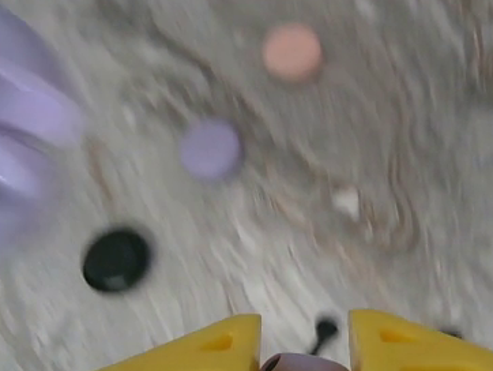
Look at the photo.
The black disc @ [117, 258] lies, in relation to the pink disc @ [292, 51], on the left side of it in the image.
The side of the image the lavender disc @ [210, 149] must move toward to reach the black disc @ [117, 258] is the left.
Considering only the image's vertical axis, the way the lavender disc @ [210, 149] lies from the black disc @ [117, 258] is up.
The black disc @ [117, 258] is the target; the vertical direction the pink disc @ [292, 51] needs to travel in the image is down.
